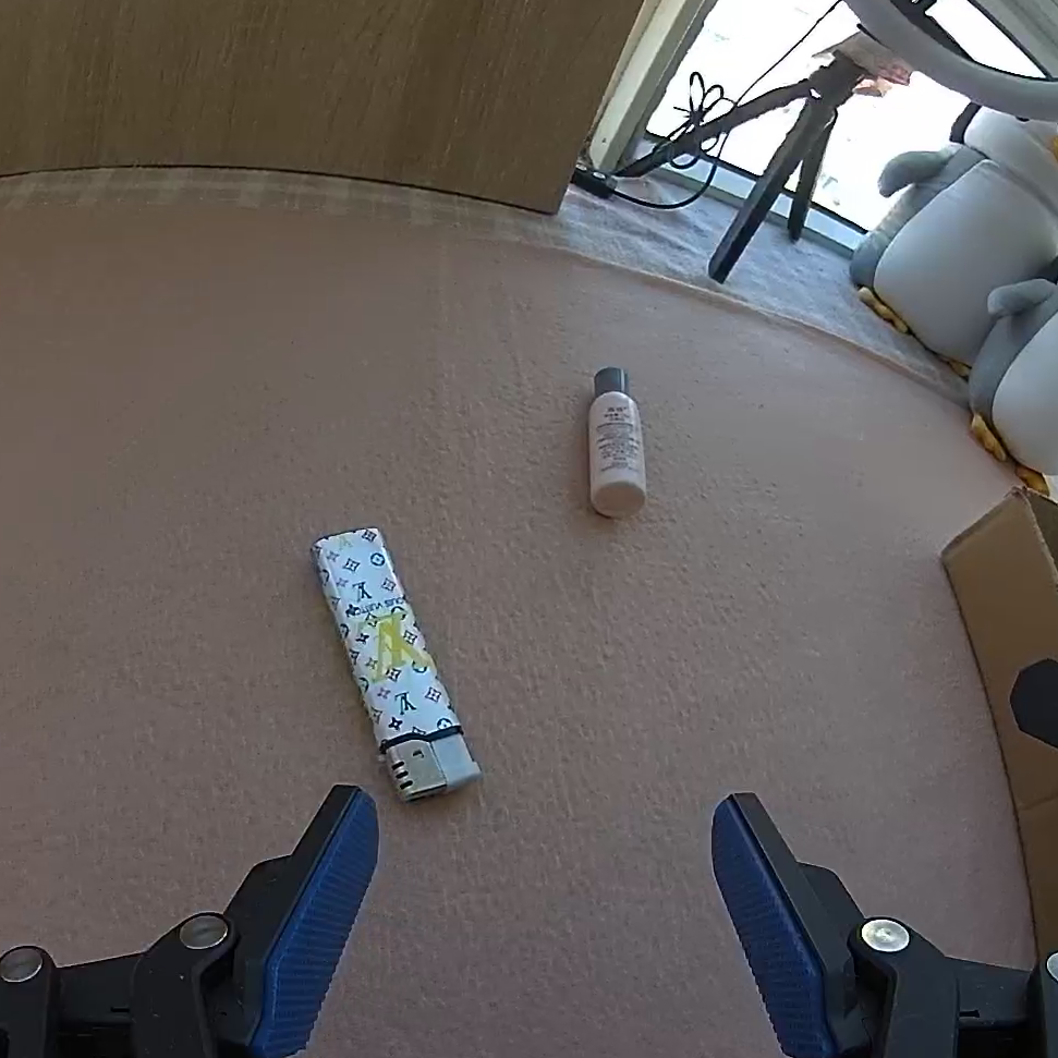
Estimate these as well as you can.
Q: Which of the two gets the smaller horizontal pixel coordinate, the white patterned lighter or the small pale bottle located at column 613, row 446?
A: The white patterned lighter.
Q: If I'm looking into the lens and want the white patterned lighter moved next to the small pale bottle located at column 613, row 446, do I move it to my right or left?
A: Left.
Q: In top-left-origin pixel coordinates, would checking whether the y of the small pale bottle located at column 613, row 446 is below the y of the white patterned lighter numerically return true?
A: Yes.
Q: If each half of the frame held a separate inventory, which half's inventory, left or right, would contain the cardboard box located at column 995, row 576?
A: Right.
